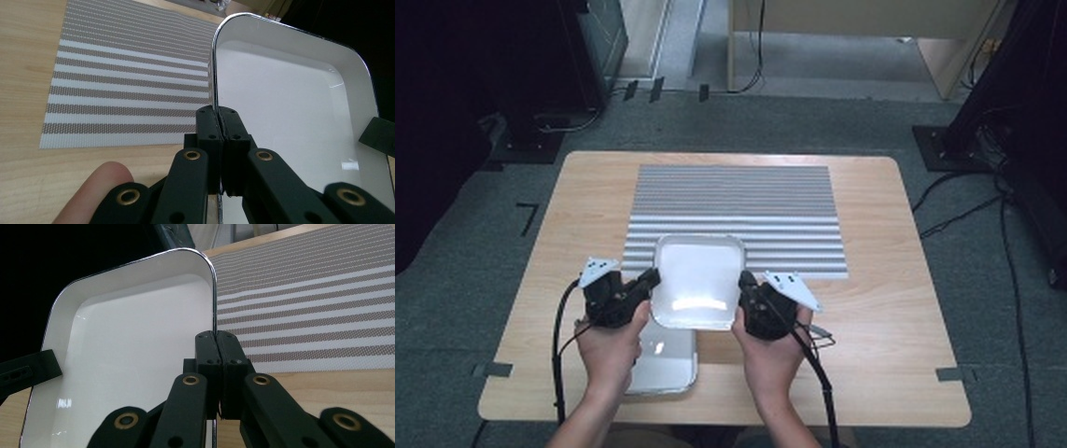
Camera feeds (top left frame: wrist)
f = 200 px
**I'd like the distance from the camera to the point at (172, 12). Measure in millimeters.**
409mm, roughly.

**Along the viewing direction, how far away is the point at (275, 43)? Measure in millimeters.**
Its depth is about 174mm.

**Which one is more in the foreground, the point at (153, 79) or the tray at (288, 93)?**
It looks like the tray at (288, 93) is nearer.

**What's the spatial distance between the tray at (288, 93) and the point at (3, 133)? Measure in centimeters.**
My estimate is 24.1cm.

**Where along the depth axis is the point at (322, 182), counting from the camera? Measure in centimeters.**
About 15.2cm.

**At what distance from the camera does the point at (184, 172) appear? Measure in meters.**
Looks like 0.062m.

